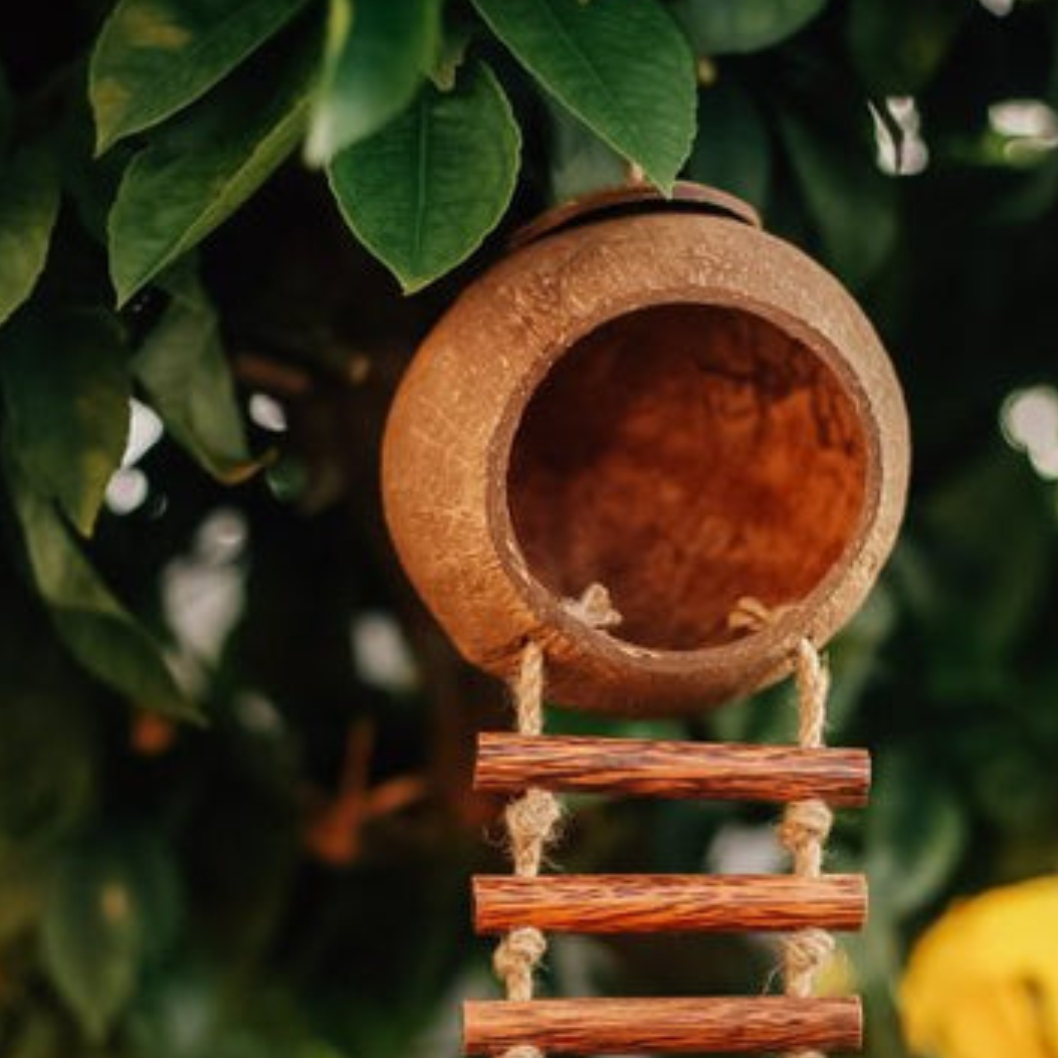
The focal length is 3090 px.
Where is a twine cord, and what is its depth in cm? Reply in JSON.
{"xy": [803, 863], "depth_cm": 72.8}
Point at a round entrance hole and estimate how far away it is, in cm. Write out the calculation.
Location: (688, 471)
Edge pixels: (507, 504), (863, 438)
Size in the image = √((863 − 507)² + (504 − 438)²) = 362 px
Actual size ≈ 9.4 cm
Distance from the camera = focal length × actual size / size in the image = 3090 × 9.4 / 362 = 80.2 cm
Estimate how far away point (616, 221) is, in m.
0.717
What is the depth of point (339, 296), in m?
0.898
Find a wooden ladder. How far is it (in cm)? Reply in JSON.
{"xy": [664, 914], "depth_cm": 70.0}
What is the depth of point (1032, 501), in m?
1.043
